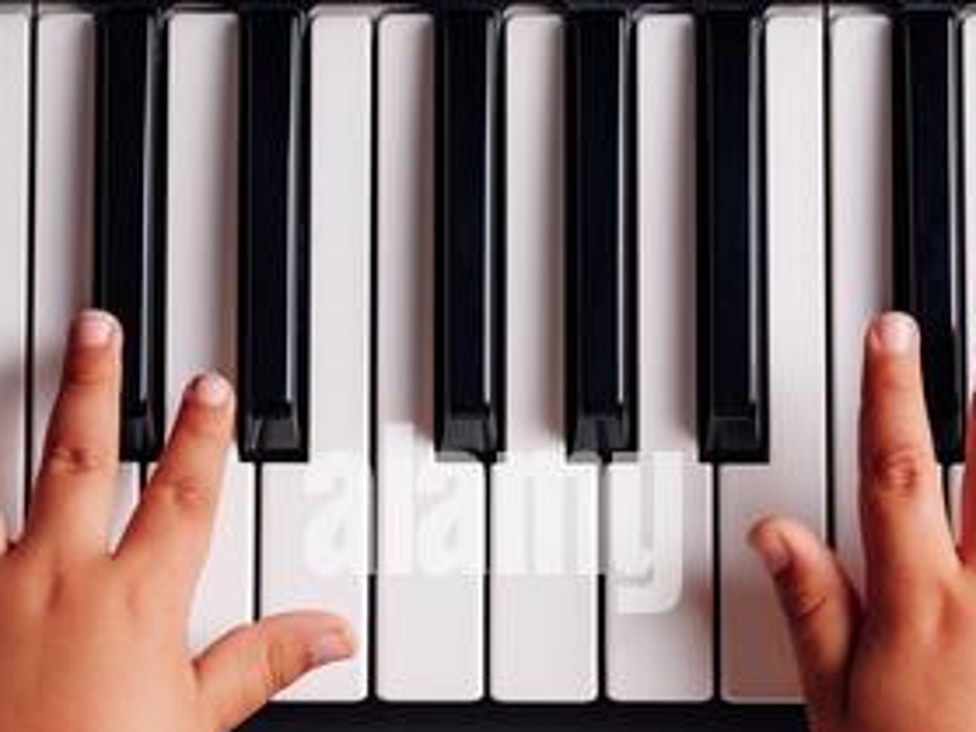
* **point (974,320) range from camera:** 23 in.
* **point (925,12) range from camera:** 23 in.
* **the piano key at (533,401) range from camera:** 23 in.
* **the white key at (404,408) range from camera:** 23 in.
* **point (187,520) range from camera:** 22 in.
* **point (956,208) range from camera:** 23 in.
